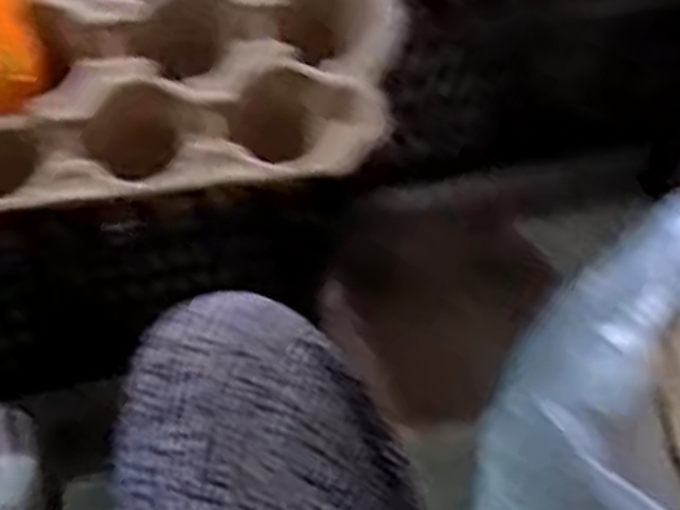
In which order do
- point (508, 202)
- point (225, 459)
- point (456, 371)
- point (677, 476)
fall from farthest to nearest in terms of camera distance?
point (508, 202) > point (456, 371) > point (677, 476) > point (225, 459)

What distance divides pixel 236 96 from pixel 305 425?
27.5 centimetres

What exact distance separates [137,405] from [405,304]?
1.497 ft

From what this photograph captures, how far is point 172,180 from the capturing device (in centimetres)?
62.0

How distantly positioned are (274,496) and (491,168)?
2.112ft

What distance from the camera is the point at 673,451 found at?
62.9cm

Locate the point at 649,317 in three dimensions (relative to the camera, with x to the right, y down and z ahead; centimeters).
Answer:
(18.5, 3.6, 64.8)

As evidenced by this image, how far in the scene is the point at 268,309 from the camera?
1.531 ft

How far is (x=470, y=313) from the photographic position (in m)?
0.89

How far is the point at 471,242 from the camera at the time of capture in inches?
34.45

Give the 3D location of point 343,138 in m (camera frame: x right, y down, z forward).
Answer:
(0.001, -0.073, 0.637)

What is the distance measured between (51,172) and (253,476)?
0.29 metres

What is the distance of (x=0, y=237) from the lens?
0.67 m

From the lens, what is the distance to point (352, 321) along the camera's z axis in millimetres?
864

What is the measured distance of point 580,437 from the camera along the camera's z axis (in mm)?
638

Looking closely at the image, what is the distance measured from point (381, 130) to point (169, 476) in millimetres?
300

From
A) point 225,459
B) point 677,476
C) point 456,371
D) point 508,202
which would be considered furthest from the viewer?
point 508,202

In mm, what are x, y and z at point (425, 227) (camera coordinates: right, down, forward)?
(71, -24, 875)

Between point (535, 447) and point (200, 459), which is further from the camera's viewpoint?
point (535, 447)

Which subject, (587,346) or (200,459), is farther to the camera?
(587,346)

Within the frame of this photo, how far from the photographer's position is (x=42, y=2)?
616 millimetres
